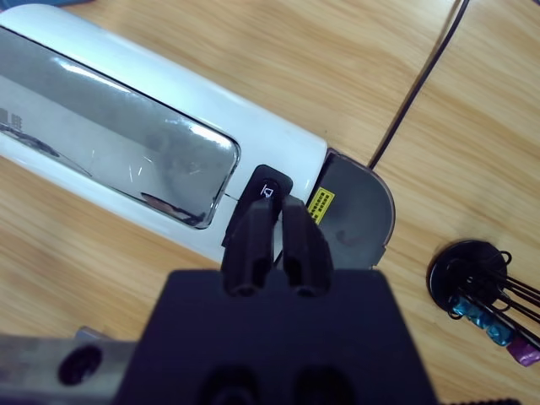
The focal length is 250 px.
Q: What distance is pixel (517, 34) from the camera at?
A: ~301 mm
Q: Given 120 mm, is pixel (332, 248) nearer the camera than that? True or false?
A: false
Q: Do you think pixel (122, 170) or pixel (523, 67) is closer to the camera?
A: pixel (122, 170)
